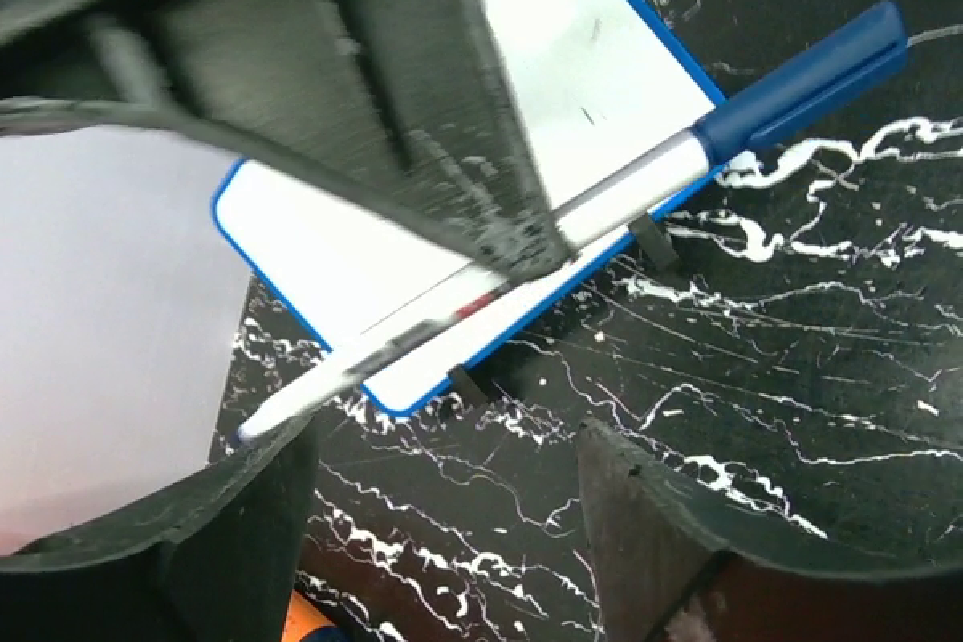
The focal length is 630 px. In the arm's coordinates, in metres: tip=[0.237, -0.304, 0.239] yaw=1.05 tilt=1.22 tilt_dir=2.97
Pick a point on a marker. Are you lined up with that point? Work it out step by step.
Marker: pixel (861, 55)
Spot straight below the gripper: (756, 464)
Offset right in the picture ≈ 0.090 m
Offset up in the picture ≈ 0.067 m
Picture right, in the arm's axes = (cos(yaw), sin(yaw)) = (cos(1.05), sin(1.05)) = (0.498, 0.867)
Picture up, in the arm's axes = (-sin(yaw), cos(yaw)) = (-0.867, 0.498)
Move = offset right * picture right + offset up * picture up = 0.090 * (0.498, 0.867) + 0.067 * (-0.867, 0.498) = (-0.013, 0.111) m
New position = tip + move = (0.237, -0.304) + (-0.013, 0.111) = (0.224, -0.193) m
Length of the move = sqrt((-0.013)^2 + 0.111^2) = 0.112 m
Lined up (within 0.02 m)? 0.112 >= 0.02, so no
